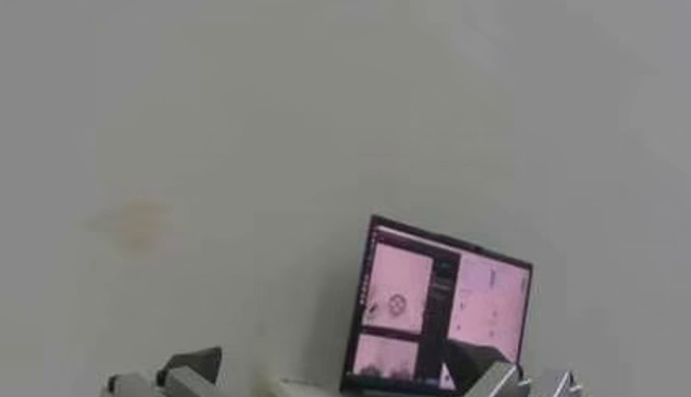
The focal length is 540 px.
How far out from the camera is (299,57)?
80.3cm

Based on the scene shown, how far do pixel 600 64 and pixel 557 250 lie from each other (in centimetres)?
38.6

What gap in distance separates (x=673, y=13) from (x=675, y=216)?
0.443 m

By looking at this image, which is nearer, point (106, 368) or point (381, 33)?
point (106, 368)

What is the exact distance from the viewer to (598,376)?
1117mm

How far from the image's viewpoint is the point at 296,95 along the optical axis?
801mm

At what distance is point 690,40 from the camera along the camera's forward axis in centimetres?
127.3

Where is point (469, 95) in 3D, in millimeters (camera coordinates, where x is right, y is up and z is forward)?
(213, 177, 961)

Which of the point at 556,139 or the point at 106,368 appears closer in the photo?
the point at 106,368

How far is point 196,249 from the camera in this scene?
0.723m

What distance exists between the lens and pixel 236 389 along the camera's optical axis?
0.748 m

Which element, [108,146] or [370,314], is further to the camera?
[370,314]

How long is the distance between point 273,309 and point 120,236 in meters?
0.240

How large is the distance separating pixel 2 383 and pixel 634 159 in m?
1.198

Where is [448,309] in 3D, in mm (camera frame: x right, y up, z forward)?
(160, -174, 851)

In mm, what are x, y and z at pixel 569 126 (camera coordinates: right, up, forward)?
(430, 137, 1080)

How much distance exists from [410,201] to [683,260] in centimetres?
75.8

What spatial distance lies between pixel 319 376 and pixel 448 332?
213mm

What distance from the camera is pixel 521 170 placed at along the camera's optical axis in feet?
3.344

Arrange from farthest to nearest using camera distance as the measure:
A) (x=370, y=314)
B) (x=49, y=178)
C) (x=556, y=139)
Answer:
(x=556, y=139), (x=370, y=314), (x=49, y=178)

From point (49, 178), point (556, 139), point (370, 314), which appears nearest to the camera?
point (49, 178)

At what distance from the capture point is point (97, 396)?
65.5 cm

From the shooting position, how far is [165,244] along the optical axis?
0.703 metres
